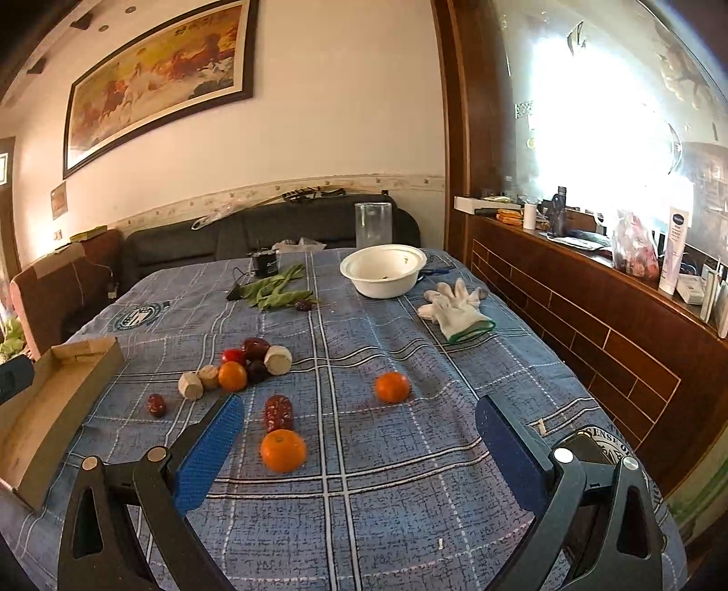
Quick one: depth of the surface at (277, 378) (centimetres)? The depth is 29.7 cm.
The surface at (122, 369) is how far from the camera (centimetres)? The camera is 29.6 cm from the surface at (122, 369).
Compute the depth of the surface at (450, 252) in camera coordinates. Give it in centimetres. Somewhere near 139.0 cm.
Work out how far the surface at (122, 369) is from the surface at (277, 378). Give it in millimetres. ~258 mm
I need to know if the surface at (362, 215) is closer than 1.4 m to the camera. Yes.
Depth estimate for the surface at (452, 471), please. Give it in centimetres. About 17.9 cm from the camera.
